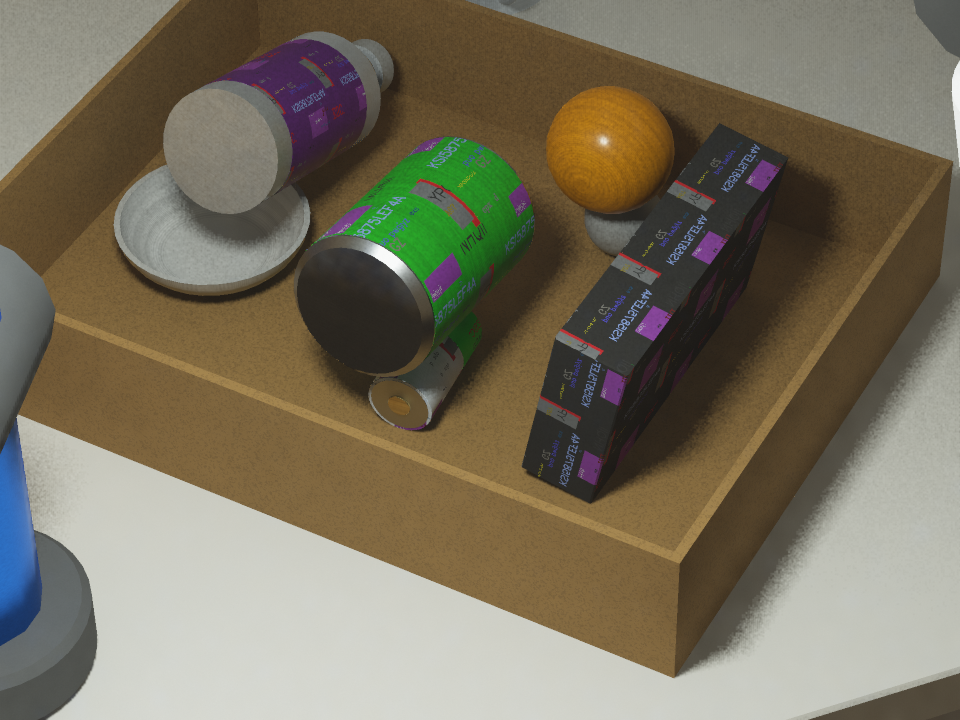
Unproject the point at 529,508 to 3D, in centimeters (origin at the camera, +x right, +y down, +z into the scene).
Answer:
(2.2, 6.5, 142.6)

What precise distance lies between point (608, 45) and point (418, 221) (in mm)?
311

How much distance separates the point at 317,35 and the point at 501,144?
0.410 ft

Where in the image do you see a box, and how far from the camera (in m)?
(652, 313), 1.481 m

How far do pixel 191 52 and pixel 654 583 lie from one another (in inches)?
17.62

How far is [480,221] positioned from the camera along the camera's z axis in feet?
5.001

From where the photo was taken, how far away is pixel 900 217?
162.1 cm

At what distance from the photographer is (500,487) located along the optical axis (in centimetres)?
143.3

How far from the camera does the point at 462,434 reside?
1558mm

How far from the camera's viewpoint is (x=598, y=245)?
163.5cm

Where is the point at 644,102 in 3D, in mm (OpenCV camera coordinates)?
(80, -124, 1584)

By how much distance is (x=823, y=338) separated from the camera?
1499 mm

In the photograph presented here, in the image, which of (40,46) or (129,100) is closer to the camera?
(129,100)

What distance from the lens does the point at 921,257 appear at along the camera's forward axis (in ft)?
5.234

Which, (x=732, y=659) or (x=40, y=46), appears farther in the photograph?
(x=40, y=46)

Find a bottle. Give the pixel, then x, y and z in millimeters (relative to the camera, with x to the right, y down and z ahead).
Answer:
(275, 119), at (-97, -114, 1559)

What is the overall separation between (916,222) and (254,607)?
0.367 metres

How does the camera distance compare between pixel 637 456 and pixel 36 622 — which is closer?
pixel 36 622

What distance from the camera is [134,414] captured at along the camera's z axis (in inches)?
60.15
